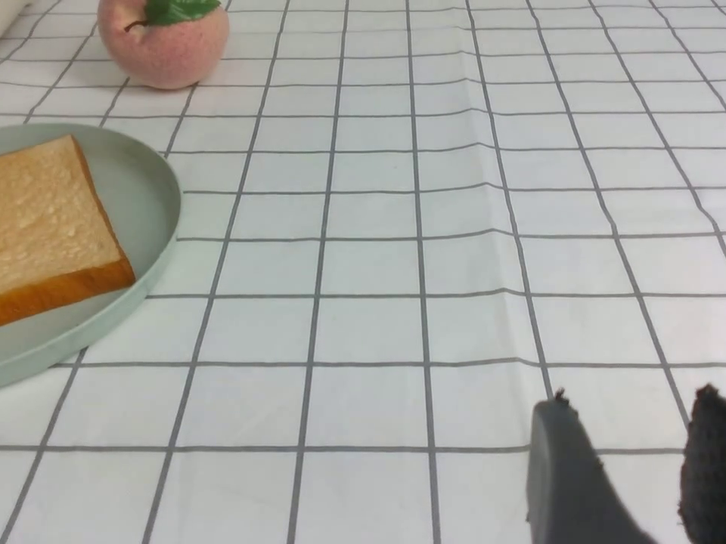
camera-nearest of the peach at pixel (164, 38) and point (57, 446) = point (57, 446)
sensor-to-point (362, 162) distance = 394mm
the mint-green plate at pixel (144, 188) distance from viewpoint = 370mm
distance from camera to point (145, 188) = 370mm
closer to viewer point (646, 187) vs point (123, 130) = point (646, 187)
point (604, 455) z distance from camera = 246mm
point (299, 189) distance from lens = 375mm
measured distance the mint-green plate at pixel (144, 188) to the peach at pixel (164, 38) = 119mm
